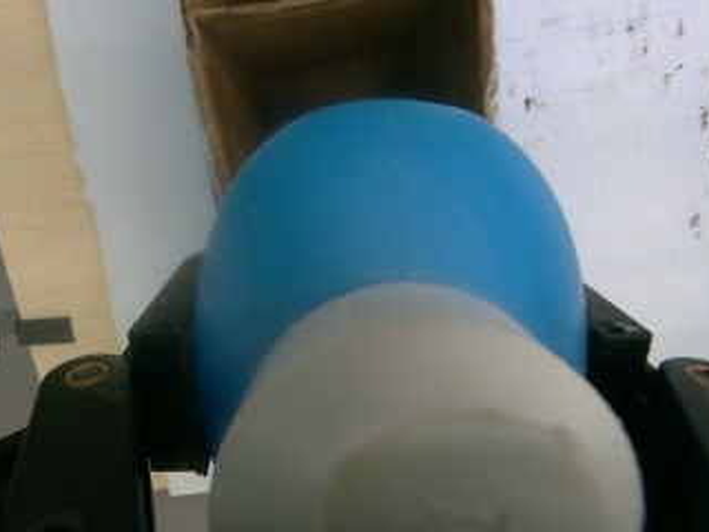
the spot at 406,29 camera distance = 0.236 metres
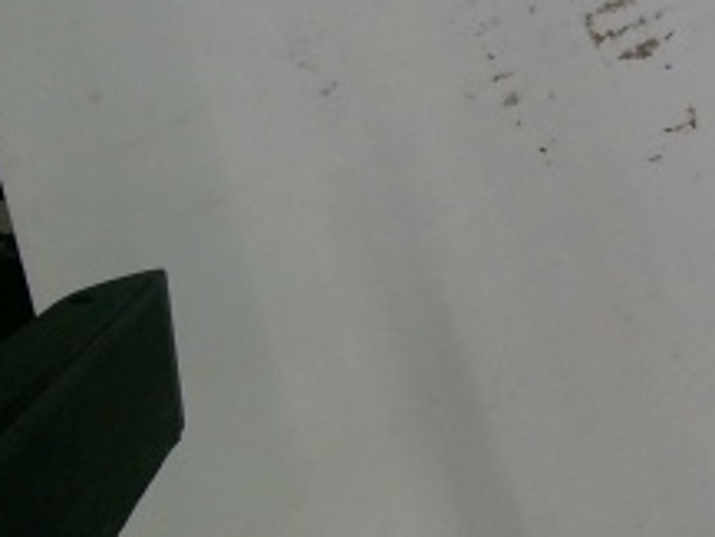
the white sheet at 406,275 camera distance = 0.250 metres
